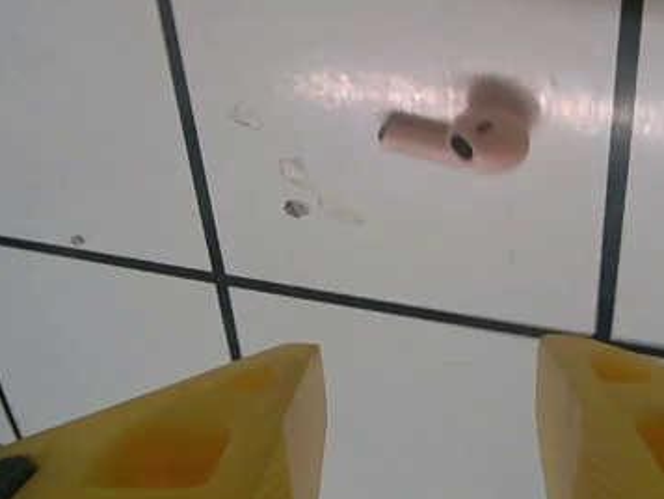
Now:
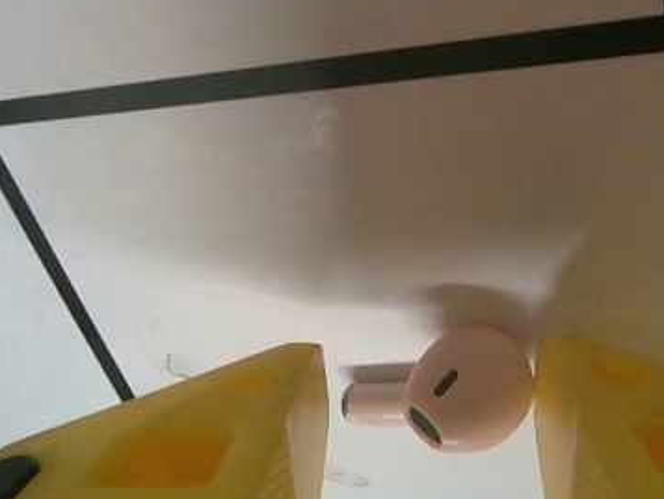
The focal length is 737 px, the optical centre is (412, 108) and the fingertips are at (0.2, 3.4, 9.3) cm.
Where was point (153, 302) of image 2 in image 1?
[238, 57]
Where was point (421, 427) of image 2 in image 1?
[456, 148]
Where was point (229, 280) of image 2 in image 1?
[306, 45]
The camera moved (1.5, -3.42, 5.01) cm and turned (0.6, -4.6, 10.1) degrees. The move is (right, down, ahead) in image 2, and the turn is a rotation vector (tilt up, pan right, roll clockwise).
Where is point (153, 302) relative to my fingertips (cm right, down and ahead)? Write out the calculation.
Match in image 1: (238, 57)
Lens distortion: small
Corrected for the turn = (238, 57) rotated by (-0.6, 4.6, -10.1) degrees = (294, 91)
Disparity in y = 91 - 302 = -211 px
Pixels from centre = 91 - 108 = -17 px
Depth = (focal length * move down - pixels from centre * move ahead) / disparity = (737 * (-3.42) - (-17) * 5.01) / (-211) = (-2520.54 - (-85.17)) / (-211) = -2435.37 / (-211) = 11.5 cm
Right of the camera = (x - centre x) * depth / focal length = (153 - 412) * 11.5 / 737 = -4.0 cm
Down from the camera = (y - centre y) * depth / focal length = (302 - 108) * 11.5 / 737 = 3.0 cm
Offset = (right, down, depth) - fingertips = (-4.0, 3.0, 11.5) - (0.2, 3.4, 9.3) = (-4.2, -0.4, 2.2) cm
Between the fingers? no
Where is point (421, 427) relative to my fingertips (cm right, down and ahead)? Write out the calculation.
Match in image 1: (456, 148)
Lens distortion: small
Corrected for the turn = (456, 148) rotated by (-0.6, 4.6, -10.1) degrees = (523, 142)
Disparity in y = 142 - 427 = -285 px
Pixels from centre = 142 - 108 = 34 px
Depth = (focal length * move down - pixels from centre * move ahead) / disparity = (737 * (-3.42) - 34 * 5.01) / (-285) = (-2520.54 - 170.34) / (-285) = -2690.88 / (-285) = 9.4 cm
Right of the camera = (x - centre x) * depth / focal length = (421 - 412) * 9.4 / 737 = 0.1 cm
Down from the camera = (y - centre y) * depth / focal length = (427 - 108) * 9.4 / 737 = 4.1 cm
Offset = (right, down, depth) - fingertips = (0.1, 4.1, 9.4) - (0.2, 3.4, 9.3) = (-0.1, 0.7, 0.1) cm
Between the fingers? yes
